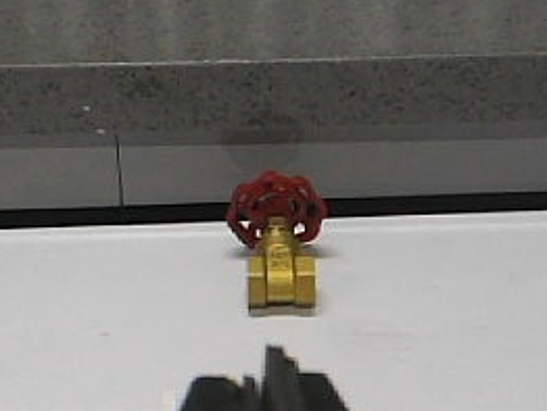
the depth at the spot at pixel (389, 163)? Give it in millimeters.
597 millimeters
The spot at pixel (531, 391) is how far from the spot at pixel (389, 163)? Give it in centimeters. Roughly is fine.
19 centimeters
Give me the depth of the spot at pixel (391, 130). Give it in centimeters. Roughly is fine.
58 centimeters
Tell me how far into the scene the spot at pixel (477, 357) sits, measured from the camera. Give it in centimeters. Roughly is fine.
47 centimeters
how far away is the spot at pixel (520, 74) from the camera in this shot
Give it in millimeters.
563 millimeters
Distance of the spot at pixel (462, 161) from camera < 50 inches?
yep
